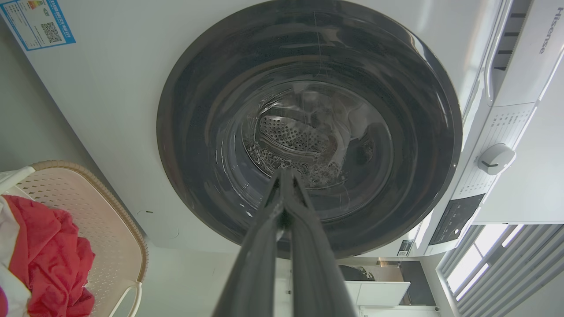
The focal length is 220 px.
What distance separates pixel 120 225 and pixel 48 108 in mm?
250

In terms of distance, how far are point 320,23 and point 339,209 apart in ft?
1.08

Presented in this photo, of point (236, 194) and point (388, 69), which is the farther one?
point (236, 194)

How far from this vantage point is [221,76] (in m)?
0.28

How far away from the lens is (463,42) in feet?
0.80

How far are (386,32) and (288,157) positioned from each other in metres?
0.26

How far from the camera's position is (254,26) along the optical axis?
23.8cm

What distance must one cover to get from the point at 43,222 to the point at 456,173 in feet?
2.13

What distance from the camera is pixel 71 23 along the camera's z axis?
0.905 ft

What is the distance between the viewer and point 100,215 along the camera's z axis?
0.37m

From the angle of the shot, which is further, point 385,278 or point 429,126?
point 385,278

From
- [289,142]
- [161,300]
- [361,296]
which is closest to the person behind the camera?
[289,142]

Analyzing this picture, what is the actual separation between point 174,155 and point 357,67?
301 millimetres

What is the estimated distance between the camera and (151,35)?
274mm

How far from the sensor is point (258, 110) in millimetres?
351

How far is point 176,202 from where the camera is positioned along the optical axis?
0.47 meters

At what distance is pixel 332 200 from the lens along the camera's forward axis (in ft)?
1.42

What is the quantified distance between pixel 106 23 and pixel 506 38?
0.49 metres

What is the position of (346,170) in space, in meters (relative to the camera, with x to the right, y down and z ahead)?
(0.122, 0.033, 0.402)

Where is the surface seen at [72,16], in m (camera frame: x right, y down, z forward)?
(-0.281, -0.184, 0.271)

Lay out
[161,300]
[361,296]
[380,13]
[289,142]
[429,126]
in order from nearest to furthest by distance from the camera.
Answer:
[380,13], [429,126], [289,142], [161,300], [361,296]

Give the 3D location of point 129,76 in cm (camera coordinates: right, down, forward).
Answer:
(-22.3, -11.2, 31.1)

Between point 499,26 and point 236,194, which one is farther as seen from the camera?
point 236,194
